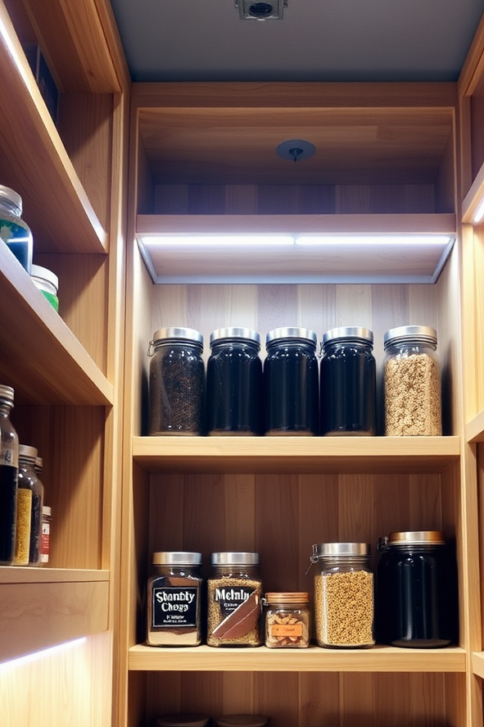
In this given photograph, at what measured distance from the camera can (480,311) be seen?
5.36 ft

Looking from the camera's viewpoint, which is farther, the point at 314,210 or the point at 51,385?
the point at 314,210

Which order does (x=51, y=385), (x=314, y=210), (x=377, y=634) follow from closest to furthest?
(x=51, y=385)
(x=377, y=634)
(x=314, y=210)

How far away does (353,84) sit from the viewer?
5.79 feet

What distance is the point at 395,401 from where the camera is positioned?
1680 mm

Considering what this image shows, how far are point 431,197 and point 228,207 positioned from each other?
457 mm

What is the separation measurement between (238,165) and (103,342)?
586 millimetres

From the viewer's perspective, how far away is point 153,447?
5.32 feet

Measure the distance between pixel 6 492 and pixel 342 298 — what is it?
105 centimetres

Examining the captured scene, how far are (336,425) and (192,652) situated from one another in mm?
496

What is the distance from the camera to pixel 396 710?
5.70 feet

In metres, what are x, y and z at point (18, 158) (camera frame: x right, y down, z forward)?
(-0.33, -0.30, 1.35)

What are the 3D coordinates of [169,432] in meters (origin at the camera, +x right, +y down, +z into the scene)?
(-0.14, 0.13, 1.67)

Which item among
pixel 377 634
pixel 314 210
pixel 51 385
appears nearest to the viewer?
pixel 51 385

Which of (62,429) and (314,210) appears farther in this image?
(314,210)

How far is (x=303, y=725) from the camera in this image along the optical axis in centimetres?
174

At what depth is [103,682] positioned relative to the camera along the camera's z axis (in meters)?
1.47

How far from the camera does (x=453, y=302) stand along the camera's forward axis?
1.73 meters

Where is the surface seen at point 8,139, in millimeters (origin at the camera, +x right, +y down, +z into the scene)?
(-336, -320, 1310)

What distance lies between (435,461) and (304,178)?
0.73m

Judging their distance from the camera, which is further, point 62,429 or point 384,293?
point 384,293

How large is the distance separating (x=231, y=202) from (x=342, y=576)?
90cm

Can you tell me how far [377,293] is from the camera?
6.43ft
